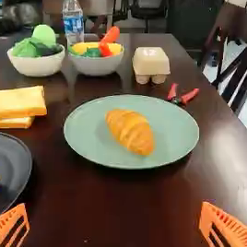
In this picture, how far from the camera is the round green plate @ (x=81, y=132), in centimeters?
43.0cm
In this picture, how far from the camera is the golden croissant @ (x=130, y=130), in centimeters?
38.6cm
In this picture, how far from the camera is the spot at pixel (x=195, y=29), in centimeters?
311.8cm
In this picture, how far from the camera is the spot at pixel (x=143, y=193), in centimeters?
31.0cm
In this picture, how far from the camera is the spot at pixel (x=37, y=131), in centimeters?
44.9cm
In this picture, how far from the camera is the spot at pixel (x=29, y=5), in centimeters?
281.3cm
